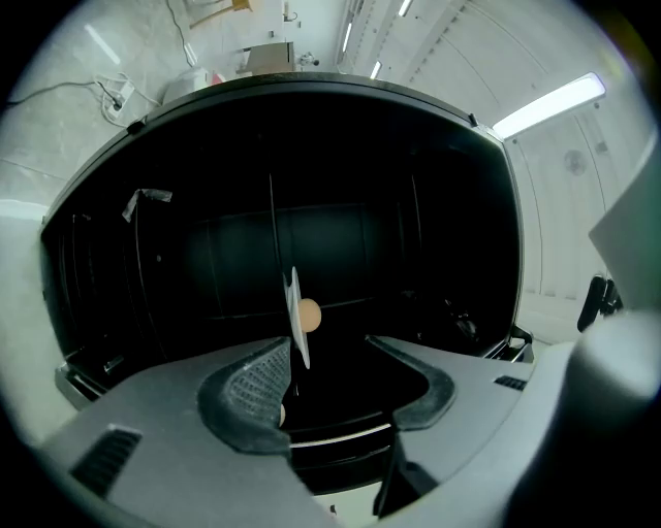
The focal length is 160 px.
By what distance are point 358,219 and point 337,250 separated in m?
0.100

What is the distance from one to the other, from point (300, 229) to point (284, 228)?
0.122 feet

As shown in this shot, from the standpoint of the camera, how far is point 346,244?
0.391 meters

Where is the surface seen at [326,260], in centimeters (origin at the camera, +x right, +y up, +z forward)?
(-0.2, -0.5, 38.4)

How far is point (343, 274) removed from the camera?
1.289 ft

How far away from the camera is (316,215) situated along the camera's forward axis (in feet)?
1.223

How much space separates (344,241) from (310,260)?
9.8cm

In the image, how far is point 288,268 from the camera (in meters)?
0.367

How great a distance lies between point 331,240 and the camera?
0.384m

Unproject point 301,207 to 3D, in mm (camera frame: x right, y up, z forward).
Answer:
(-65, 124, 365)

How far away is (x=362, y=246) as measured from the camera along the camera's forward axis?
0.399 metres

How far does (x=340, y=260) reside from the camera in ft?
1.281

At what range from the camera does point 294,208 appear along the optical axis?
363mm

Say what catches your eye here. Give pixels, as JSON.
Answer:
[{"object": "plate", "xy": [292, 309]}]
